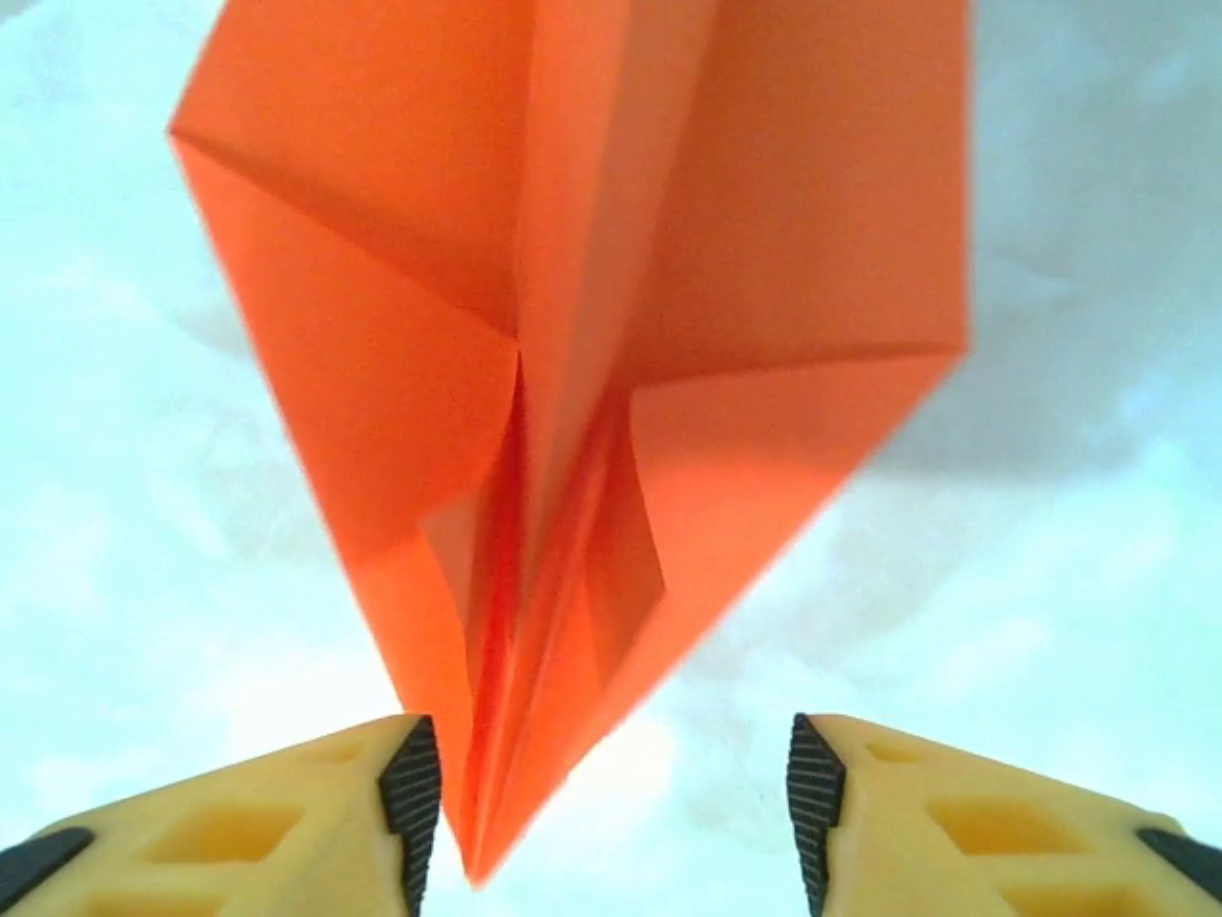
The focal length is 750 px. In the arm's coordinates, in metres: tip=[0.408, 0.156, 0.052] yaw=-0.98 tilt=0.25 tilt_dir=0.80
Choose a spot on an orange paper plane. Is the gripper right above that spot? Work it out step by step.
Orange paper plane: at (506, 411)
Spot straight below the gripper: (627, 613)
Error right in the picture ~ -0.017 m
Error up in the picture ~ 0.039 m
Picture right, in the arm's axes = (cos(yaw), sin(yaw)) = (cos(-0.98), sin(-0.98)) = (0.557, -0.830)
Picture up, in the arm's axes = (-sin(yaw), cos(yaw)) = (0.830, 0.557)
Move = error right * picture right + error up * picture up = -0.017 * (0.557, -0.830) + 0.039 * (0.830, 0.557) = (0.023, 0.036) m
New position = tip + move = (0.408, 0.156) + (0.023, 0.036) = (0.431, 0.192) m
Distance to move = sqrt(0.023**2 + 0.036**2) = 0.043 m
Lined up (within 0.02 m)? 0.043 >= 0.02, so no
